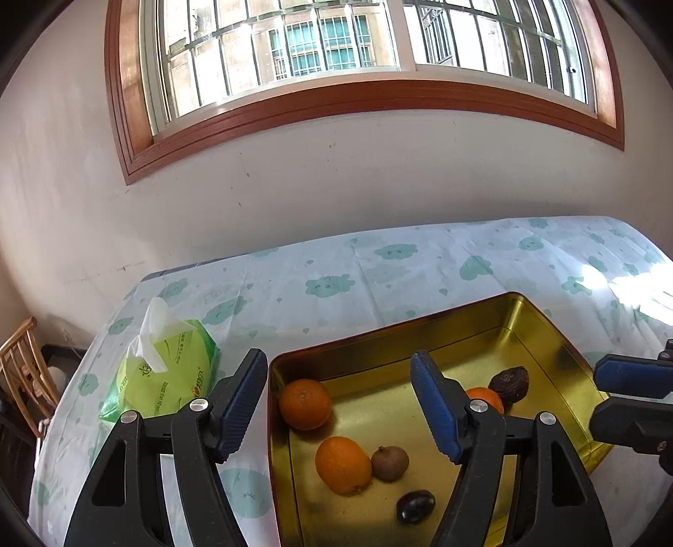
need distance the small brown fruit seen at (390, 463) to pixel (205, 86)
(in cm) 93.2
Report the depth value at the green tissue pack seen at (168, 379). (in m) 0.175
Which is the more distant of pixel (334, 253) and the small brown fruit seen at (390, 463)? pixel (334, 253)
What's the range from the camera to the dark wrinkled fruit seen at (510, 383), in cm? 15.5
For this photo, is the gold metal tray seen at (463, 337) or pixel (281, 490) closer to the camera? pixel (281, 490)
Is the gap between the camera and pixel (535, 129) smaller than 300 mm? no
